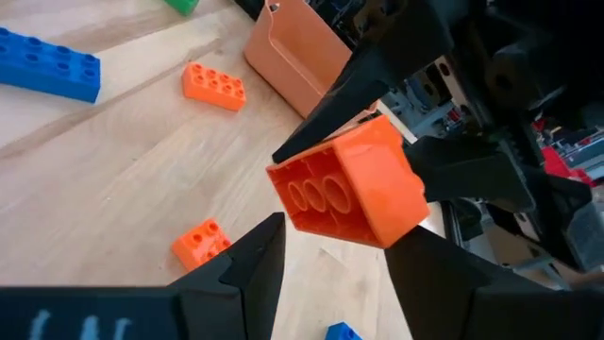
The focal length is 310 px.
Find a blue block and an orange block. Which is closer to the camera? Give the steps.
Blue block: pixel (44, 67), depth ~ 20.9 cm
Orange block: pixel (349, 187), depth ~ 8.7 cm
Compare the depths: 8.7 < 20.9
Closer: orange block
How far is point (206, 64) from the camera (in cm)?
36.2
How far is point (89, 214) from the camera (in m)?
0.198
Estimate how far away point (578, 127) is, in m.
0.110
